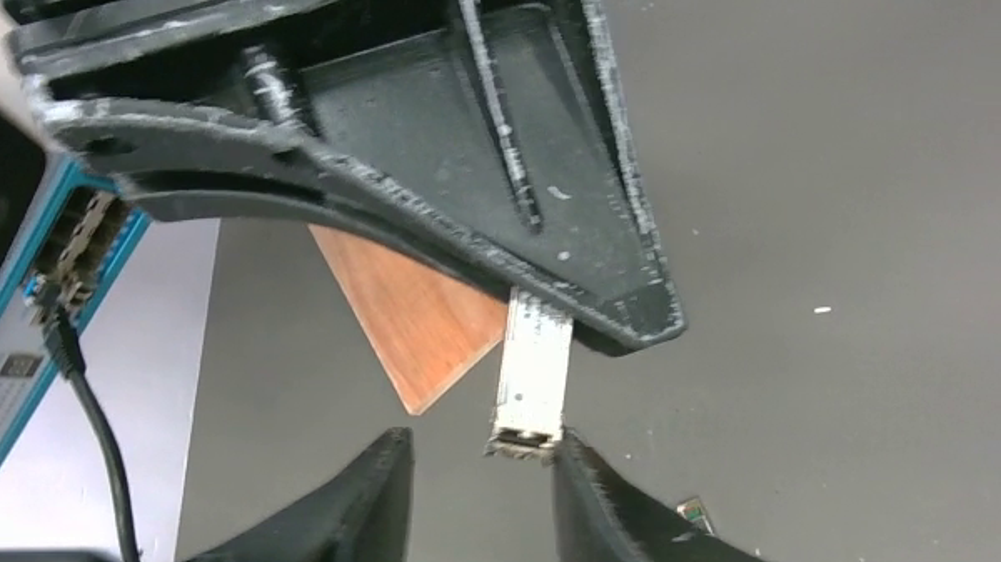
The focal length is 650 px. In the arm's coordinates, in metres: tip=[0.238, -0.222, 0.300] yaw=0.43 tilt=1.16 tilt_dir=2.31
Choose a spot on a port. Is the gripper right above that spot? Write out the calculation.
Port: at (87, 227)
Going straight down, the gripper lands at: (768, 469)
Gap right in the image ≈ -0.189 m
Gap up in the image ≈ 0.096 m
Image right, in the arm's axes = (cos(yaw), sin(yaw)) = (cos(0.43), sin(0.43)) = (0.909, 0.417)
Image up, in the arm's axes = (-sin(yaw), cos(yaw)) = (-0.417, 0.909)
Move = gap right × image right + gap up × image up = -0.189 × (0.909, 0.417) + 0.096 × (-0.417, 0.909) = (-0.212, 0.008) m
Target = tip + move = (0.238, -0.222) + (-0.212, 0.008) = (0.026, -0.214) m
Distance to move = √((-0.212)² + 0.008²) = 0.212 m
Lined up (within 0.02 m)? 0.212 ≥ 0.02, so no
